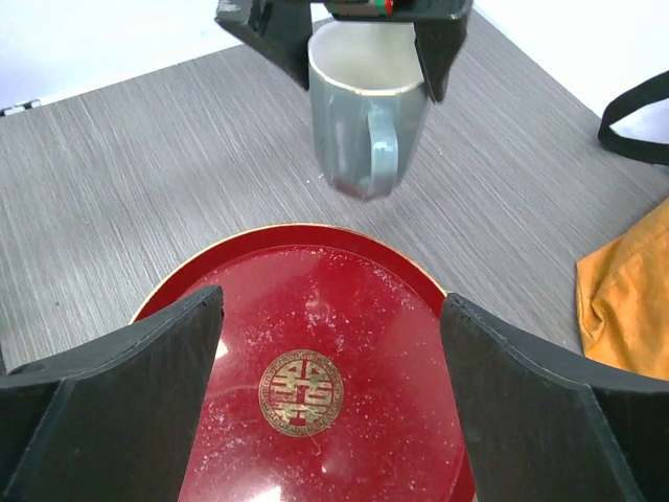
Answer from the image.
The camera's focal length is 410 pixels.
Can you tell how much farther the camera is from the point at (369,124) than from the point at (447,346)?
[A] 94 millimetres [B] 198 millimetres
[A]
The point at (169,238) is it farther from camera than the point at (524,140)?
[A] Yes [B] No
[B]
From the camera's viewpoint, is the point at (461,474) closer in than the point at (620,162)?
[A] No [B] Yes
[B]
